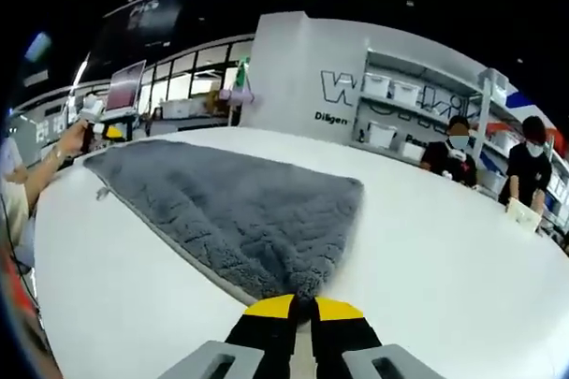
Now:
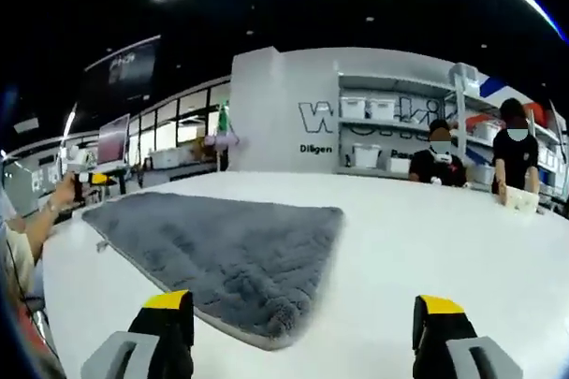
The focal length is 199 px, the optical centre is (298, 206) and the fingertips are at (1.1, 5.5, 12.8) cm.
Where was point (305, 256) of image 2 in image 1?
[329, 225]
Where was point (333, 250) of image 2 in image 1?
[356, 221]
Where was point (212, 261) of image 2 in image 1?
[227, 217]
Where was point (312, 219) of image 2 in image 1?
[332, 187]
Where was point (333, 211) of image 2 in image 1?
[352, 182]
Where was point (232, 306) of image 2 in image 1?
[255, 274]
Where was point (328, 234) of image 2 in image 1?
[352, 204]
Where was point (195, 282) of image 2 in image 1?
[209, 239]
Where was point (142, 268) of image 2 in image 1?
[147, 219]
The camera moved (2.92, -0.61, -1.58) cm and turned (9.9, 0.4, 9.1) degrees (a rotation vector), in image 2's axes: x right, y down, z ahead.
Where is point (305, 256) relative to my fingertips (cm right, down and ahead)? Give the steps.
In image 1: (329, 225)
Lens distortion: small
Corrected for the turn = (329, 225) rotated by (-9.9, -0.4, -9.1) degrees = (334, 255)
Disparity in x = 334 − 305 = 29 px
Pixels from centre = 334 − 298 = 36 px
Depth = (focal length × move right − pixels from centre × move ahead) / disparity = (199 × 2.92 − 36 × (-1.58)) / 29 = (581.08 − (-56.88)) / 29 = 637.96 / 29 = 22.0 cm
Right of the camera ≈ 0.8 cm
Down from the camera ≈ 5.7 cm
Offset = (right, down, depth) − fingertips = (0.8, 5.7, 22.0) − (1.1, 5.5, 12.8) = (-0.3, 0.2, 9.2) cm
Between the fingers? no
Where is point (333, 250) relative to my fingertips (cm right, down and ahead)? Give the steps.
In image 1: (356, 221)
Lens distortion: small
Corrected for the turn = (356, 221) rotated by (-9.9, -0.4, -9.1) degrees = (360, 247)
Disparity in x = 360 − 333 = 27 px
Pixels from centre = 360 − 298 = 62 px
Depth = (focal length × move right − pixels from centre × move ahead) / disparity = (199 × 2.92 − 62 × (-1.58)) / 27 = (581.08 − (-97.96)) / 27 = 679.04 / 27 = 25.1 cm
Right of the camera ≈ 4.5 cm
Down from the camera ≈ 5.7 cm
Offset = (right, down, depth) − fingertips = (4.5, 5.7, 25.1) − (1.1, 5.5, 12.8) = (3.4, 0.2, 12.3) cm
Between the fingers? no
